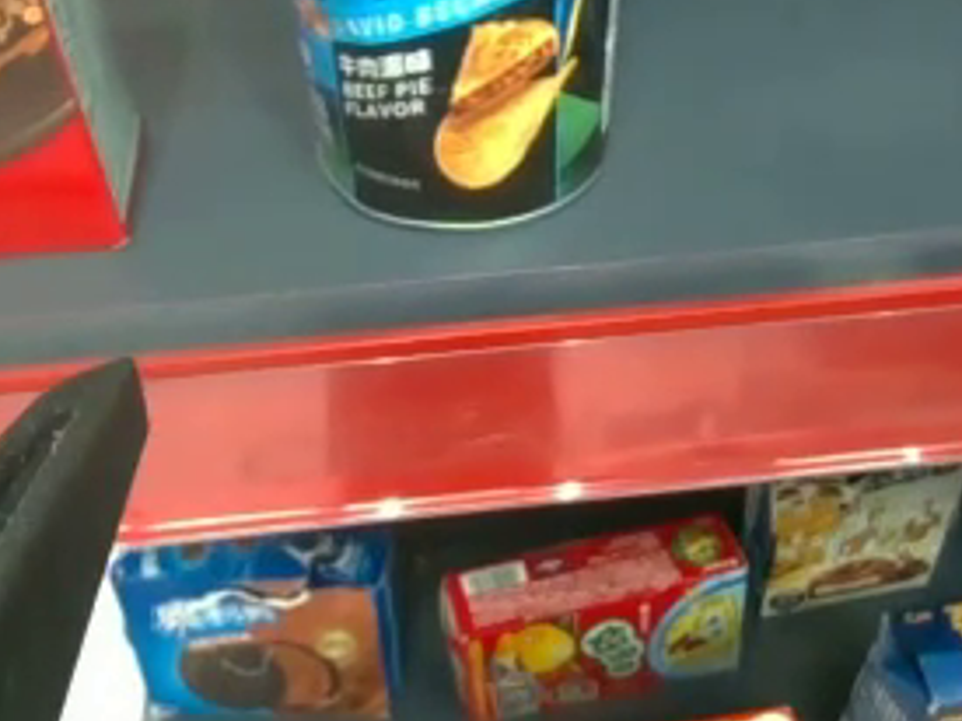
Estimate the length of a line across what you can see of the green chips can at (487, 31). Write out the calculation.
Real size ≈ 5.9 cm
Opposite edges: (302, 31), (613, 31)
Size in the image = 613 − 302 = 311 px
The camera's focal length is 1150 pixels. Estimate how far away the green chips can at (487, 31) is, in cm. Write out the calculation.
Distance = focal length × real size / size in the image = 1150 × 5.9 / 311 = 21.8 cm
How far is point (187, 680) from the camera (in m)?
0.566
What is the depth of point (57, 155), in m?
0.218
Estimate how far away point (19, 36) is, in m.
0.200
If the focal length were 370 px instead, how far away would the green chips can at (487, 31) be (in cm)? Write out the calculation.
Distance = focal length × real size / size in the image = 370 × 5.9 / 311 = 7.0 cm
